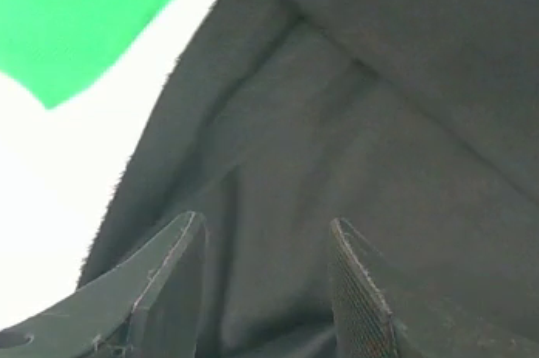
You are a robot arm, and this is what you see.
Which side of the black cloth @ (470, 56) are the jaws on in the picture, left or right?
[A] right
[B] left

[B]

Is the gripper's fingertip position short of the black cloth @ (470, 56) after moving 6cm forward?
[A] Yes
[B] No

[A]

